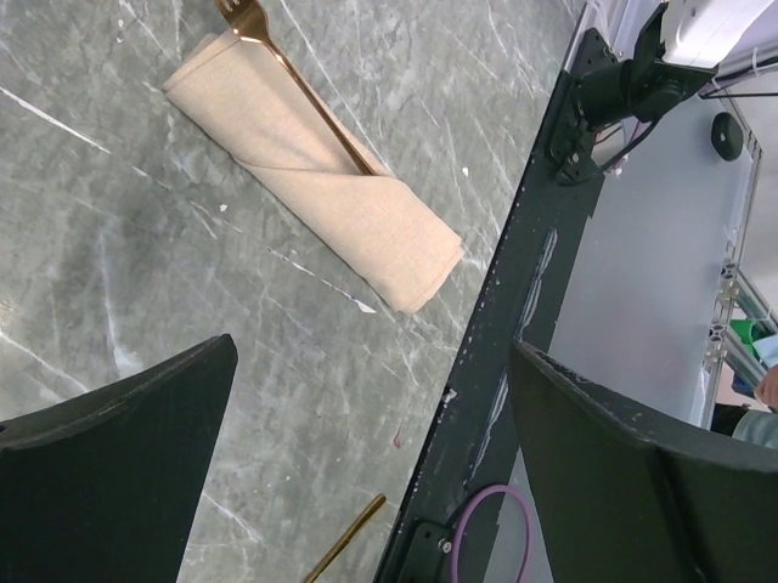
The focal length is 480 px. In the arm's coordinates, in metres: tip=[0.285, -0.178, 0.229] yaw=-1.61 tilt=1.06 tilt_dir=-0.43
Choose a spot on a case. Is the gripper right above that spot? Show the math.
Case: at (316, 171)
Where the gripper would land: (206, 333)
Error right in the picture: about 0.067 m
Error up in the picture: about 0.119 m
Picture right, in the arm's axes = (cos(yaw), sin(yaw)) = (cos(-1.61), sin(-1.61)) = (-0.039, -0.999)
Picture up, in the arm's axes = (-sin(yaw), cos(yaw)) = (0.999, -0.039)
Move = error right * picture right + error up * picture up = 0.067 * (-0.039, -0.999) + 0.119 * (0.999, -0.039) = (0.116, -0.072) m
Goal = tip + move = (0.285, -0.178) + (0.116, -0.072) = (0.401, -0.250) m
Distance to move = sqrt(0.116^2 + (-0.072)^2) = 0.137 m
Lined up (within 0.02 m)? 0.137 >= 0.02, so no
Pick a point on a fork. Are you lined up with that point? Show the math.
Fork: at (319, 106)
Where the gripper would land: (206, 333)
Error right in the picture: about 0.069 m
Error up in the picture: about 0.170 m
Picture right, in the arm's axes = (cos(yaw), sin(yaw)) = (cos(-1.61), sin(-1.61)) = (-0.039, -0.999)
Picture up, in the arm's axes = (-sin(yaw), cos(yaw)) = (0.999, -0.039)
Move = error right * picture right + error up * picture up = 0.069 * (-0.039, -0.999) + 0.170 * (0.999, -0.039) = (0.167, -0.076) m
Goal = tip + move = (0.285, -0.178) + (0.167, -0.076) = (0.452, -0.254) m
Distance to move = sqrt(0.167^2 + (-0.076)^2) = 0.183 m
Lined up (within 0.02 m)? 0.183 >= 0.02, so no
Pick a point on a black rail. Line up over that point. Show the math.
Black rail: at (535, 243)
Where the gripper would land: (206, 333)
Error right in the picture: about 0.349 m
Error up in the picture: about 0.099 m
Picture right, in the arm's axes = (cos(yaw), sin(yaw)) = (cos(-1.61), sin(-1.61)) = (-0.039, -0.999)
Picture up, in the arm's axes = (-sin(yaw), cos(yaw)) = (0.999, -0.039)
Move = error right * picture right + error up * picture up = 0.349 * (-0.039, -0.999) + 0.099 * (0.999, -0.039) = (0.085, -0.353) m
Goal = tip + move = (0.285, -0.178) + (0.085, -0.353) = (0.370, -0.531) m
Distance to move = sqrt(0.085^2 + (-0.353)^2) = 0.363 m
Lined up before moving (within 0.02 m)? 0.363 >= 0.02, so no
